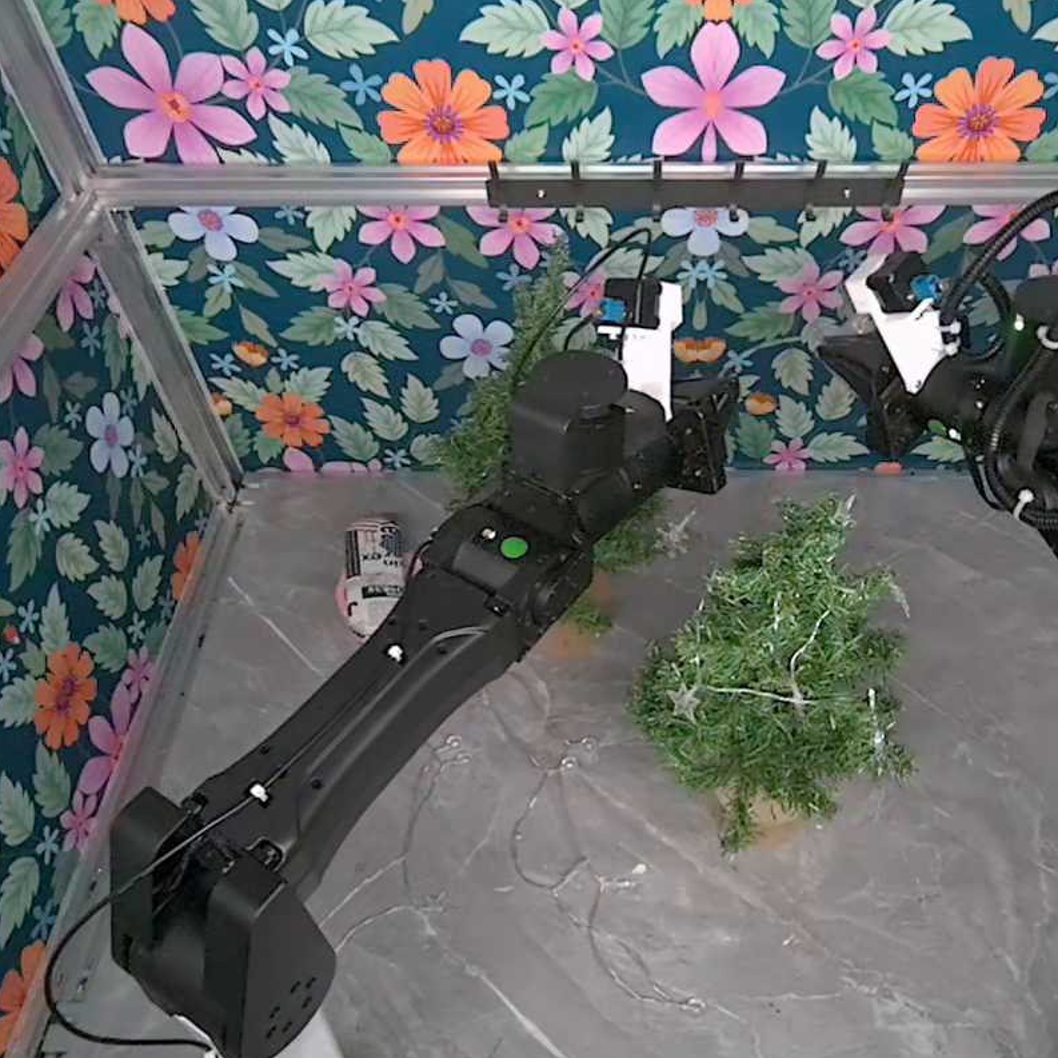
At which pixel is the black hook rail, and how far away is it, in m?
(822, 191), 0.934 m
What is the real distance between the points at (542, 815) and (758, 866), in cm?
21.2
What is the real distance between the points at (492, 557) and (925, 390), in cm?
33.2
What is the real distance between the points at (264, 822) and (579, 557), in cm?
22.2
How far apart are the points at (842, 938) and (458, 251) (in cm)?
77.5
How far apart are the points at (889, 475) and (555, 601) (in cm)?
76.1
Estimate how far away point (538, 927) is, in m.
0.88
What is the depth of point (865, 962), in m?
0.86
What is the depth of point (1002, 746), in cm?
99.6
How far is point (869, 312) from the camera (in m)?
0.66
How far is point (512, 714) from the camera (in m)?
1.01
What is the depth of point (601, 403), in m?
0.55
